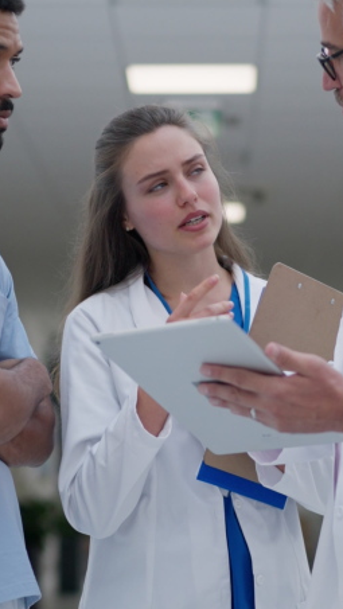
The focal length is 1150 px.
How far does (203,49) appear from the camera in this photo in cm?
514

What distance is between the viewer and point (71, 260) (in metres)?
2.12

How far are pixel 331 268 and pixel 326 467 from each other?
8172 millimetres

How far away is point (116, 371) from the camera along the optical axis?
1826mm

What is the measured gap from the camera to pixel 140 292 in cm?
192

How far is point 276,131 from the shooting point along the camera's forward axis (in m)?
6.29

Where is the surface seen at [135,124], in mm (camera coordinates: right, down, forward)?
(-61, -300, 1976)

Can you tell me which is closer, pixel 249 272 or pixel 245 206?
pixel 249 272

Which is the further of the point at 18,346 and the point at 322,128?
the point at 322,128

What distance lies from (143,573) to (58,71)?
160 inches

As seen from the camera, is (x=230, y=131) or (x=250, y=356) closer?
(x=250, y=356)

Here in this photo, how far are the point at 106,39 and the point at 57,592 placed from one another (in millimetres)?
9023

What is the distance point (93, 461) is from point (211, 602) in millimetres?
274

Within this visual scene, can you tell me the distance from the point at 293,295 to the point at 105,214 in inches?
25.0

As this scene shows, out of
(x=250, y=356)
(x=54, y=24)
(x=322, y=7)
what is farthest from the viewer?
(x=54, y=24)

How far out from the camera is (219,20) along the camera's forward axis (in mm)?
4827

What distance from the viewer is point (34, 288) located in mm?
10569

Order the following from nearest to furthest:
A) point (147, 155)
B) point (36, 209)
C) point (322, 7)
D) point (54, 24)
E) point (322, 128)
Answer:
point (322, 7) < point (147, 155) < point (54, 24) < point (322, 128) < point (36, 209)

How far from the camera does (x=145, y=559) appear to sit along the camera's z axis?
1690mm

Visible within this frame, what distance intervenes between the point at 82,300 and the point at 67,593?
443 inches

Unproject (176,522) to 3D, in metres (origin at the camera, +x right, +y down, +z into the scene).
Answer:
(0.01, 0.33, 1.71)

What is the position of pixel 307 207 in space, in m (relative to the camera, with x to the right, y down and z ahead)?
(0.92, -0.65, 7.89)

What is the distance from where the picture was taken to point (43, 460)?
168cm
